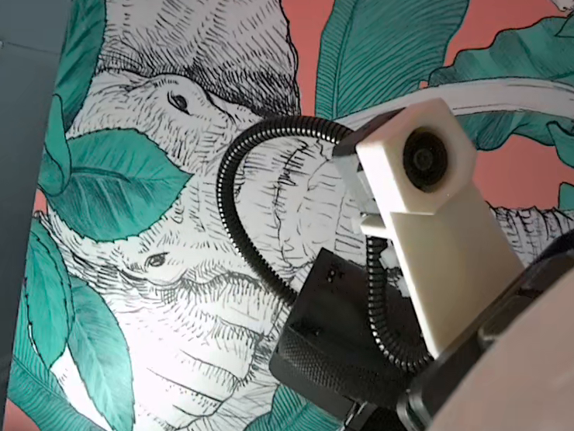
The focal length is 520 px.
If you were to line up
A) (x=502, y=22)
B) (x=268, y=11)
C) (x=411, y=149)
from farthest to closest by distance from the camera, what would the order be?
(x=268, y=11), (x=502, y=22), (x=411, y=149)

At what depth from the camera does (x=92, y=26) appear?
82.2cm

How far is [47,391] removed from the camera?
89.9 cm

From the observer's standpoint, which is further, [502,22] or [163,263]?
[163,263]

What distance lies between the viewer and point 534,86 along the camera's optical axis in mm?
645

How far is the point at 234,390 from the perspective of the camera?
0.804 meters

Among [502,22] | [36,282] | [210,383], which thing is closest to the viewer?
[502,22]

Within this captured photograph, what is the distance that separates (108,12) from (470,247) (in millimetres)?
769

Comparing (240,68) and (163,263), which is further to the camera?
(163,263)

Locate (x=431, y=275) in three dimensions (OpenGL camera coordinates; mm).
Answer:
(54, -20, -190)

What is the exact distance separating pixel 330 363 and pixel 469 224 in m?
0.101

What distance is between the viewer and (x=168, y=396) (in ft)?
2.743

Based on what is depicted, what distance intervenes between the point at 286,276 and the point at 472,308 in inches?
22.46

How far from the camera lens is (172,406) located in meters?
0.836

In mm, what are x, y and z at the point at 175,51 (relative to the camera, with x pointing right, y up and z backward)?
(-162, 230, -784)

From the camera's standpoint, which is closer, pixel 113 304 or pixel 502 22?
pixel 502 22

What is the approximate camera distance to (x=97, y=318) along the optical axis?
2.815 feet

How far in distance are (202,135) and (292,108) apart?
14.1 cm

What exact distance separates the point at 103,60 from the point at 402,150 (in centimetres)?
74.7

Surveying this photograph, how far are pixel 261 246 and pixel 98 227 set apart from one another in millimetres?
262

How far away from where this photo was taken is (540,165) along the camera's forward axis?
65.1 cm

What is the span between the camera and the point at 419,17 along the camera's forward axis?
0.680 meters

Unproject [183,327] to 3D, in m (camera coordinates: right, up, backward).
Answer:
(-0.147, -0.150, -0.816)
